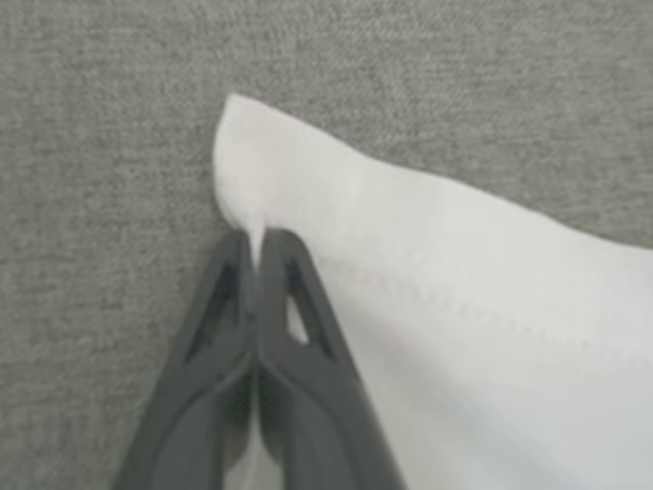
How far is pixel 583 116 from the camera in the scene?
0.128m

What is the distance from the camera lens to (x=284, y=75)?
116 millimetres

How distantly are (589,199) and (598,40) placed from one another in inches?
1.23

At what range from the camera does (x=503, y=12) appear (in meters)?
0.129

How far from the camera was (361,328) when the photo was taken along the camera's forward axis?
0.110 metres

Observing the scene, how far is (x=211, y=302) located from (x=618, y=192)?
7.5 cm

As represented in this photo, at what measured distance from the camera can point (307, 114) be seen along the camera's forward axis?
0.116 metres

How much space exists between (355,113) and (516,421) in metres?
0.053

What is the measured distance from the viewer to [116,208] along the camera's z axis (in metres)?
0.104

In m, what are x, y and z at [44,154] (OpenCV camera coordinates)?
(-0.043, -0.013, 0.103)

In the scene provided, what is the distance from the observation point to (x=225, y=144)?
0.110 meters

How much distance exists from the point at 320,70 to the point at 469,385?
0.180 ft

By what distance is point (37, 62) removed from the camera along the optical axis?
0.347ft

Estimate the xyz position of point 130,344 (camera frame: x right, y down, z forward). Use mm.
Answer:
(-28, 14, 100)

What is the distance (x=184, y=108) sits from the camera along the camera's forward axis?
0.111 meters

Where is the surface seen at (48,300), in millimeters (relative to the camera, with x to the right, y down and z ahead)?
(-40, 8, 99)

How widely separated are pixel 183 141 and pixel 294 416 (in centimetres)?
5.2

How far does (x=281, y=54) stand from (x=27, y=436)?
70mm
